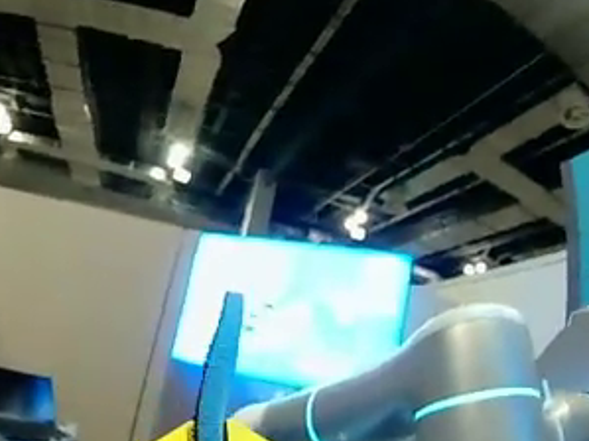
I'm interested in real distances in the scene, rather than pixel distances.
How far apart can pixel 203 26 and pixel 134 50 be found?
953 millimetres

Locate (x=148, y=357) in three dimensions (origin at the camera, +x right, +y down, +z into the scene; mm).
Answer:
(-756, 721, 2010)

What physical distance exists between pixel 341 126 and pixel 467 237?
3.114m

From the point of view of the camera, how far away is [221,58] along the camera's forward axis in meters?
4.591

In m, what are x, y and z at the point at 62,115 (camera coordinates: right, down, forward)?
(-3.352, -1.660, 5.348)

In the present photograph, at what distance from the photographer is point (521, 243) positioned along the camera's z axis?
21.424 feet

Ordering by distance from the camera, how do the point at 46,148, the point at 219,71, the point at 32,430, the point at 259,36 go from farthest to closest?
the point at 46,148 > the point at 219,71 > the point at 259,36 > the point at 32,430

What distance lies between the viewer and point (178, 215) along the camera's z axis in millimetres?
6620

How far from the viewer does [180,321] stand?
1.938 metres

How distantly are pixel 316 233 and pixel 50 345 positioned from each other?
5.372 metres

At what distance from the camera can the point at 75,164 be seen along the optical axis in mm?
6149

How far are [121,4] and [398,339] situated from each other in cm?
429.9

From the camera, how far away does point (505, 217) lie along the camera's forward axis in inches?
254.89

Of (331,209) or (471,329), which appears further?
(331,209)

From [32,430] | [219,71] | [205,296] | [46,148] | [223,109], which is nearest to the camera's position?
[32,430]

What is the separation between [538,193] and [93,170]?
282.52 inches

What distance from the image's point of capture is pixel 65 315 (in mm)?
1959

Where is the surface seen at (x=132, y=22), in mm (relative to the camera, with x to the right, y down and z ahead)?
(-1707, -2302, 4091)

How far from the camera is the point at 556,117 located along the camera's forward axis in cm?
458.7

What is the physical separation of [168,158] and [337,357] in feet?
16.969

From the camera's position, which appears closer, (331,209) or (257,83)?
(257,83)

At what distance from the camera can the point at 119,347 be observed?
1987 mm

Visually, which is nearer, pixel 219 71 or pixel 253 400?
pixel 253 400
